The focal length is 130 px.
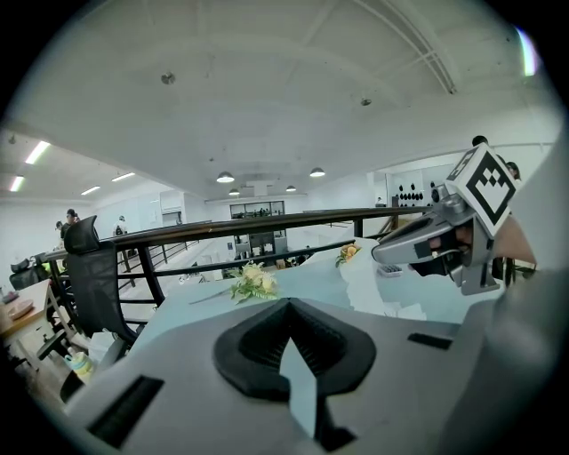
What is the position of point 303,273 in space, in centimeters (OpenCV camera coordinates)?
(7.3, 19.2, 57.8)

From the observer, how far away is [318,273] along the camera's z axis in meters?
0.566

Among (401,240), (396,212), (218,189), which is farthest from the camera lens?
(218,189)

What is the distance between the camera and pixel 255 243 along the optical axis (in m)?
7.185

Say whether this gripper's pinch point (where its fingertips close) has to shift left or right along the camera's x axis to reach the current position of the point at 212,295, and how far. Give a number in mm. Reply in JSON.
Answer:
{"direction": "left", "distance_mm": 283}

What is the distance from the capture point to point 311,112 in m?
2.599

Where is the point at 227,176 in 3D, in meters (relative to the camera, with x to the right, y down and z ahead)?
(-1.650, -1.483, 3.357)

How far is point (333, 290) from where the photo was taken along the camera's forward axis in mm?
424

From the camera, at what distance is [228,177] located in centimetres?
339.6

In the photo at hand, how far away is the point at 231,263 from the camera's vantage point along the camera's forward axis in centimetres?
68.0

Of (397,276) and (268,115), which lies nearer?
(397,276)

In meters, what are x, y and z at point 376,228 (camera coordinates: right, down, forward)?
(2.342, -0.037, 3.143)

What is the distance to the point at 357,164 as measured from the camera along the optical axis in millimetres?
3795

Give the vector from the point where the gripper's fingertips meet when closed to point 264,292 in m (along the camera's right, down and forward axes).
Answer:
(-0.082, 0.151, 0.301)

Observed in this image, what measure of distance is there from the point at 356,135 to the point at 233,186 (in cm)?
526.4

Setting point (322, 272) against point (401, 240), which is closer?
point (401, 240)

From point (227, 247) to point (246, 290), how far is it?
6776mm

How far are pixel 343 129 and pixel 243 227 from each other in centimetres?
435.6

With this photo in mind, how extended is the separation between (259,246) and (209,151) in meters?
5.118

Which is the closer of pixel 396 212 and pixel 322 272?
pixel 322 272

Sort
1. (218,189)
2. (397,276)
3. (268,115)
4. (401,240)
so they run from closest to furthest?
(401,240), (397,276), (268,115), (218,189)

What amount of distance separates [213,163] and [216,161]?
0.180 metres

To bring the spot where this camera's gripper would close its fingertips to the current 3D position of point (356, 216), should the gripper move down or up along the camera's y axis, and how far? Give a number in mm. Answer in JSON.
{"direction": "up", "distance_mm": 150}

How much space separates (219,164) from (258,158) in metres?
1.416

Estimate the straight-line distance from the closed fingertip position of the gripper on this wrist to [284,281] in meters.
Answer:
0.440

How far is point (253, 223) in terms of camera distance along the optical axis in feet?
2.195

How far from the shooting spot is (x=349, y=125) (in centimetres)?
306.7
